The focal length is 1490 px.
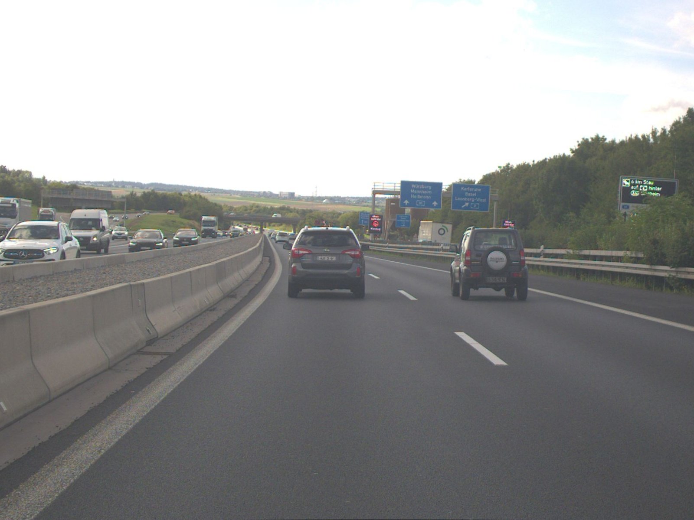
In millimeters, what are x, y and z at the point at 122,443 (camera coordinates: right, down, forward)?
(-1638, 1333, 10869)

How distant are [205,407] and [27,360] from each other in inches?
62.6

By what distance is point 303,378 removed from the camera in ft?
51.3

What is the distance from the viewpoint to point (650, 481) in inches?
365

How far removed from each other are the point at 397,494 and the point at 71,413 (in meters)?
4.90

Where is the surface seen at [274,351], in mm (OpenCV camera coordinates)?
(-942, 1179, 19288)

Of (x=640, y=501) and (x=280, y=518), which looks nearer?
(x=280, y=518)

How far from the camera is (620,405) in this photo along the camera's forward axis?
13268mm

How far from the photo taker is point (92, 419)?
1256 centimetres

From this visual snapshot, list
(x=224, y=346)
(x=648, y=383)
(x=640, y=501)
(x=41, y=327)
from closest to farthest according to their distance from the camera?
(x=640, y=501), (x=41, y=327), (x=648, y=383), (x=224, y=346)

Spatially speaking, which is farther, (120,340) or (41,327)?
(120,340)

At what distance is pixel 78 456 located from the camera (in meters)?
10.2

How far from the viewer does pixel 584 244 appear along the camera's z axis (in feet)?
196

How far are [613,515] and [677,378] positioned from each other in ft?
26.3

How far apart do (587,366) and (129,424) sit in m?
7.05

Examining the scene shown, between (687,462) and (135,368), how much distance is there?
336 inches

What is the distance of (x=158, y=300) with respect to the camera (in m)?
21.7

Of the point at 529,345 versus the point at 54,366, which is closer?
the point at 54,366

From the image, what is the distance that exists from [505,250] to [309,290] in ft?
15.0

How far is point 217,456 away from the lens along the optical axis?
10.2 m

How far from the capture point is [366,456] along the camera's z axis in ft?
33.9

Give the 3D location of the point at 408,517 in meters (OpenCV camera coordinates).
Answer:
(0.33, 1.38, 8.03)

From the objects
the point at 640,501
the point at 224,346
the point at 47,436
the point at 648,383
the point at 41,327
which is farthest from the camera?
the point at 224,346
